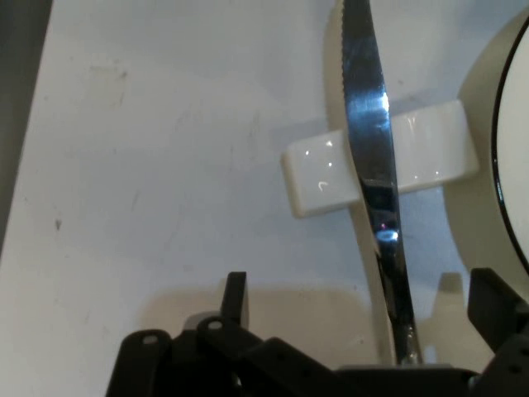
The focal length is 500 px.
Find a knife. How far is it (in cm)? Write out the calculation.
Pixel: (364, 88)
Opposite edges: (360, 184), (396, 179)
Size in pixels = √((396 - 360)² + (184 - 179)²) = 36 px
Actual size ≈ 1.4 cm
Distance from the camera = focal length · actual size / size in pixels = 500 · 1.4 / 36 = 19.4 cm
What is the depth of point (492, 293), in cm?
15.2
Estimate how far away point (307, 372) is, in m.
0.101
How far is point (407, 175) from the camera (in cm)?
20.1
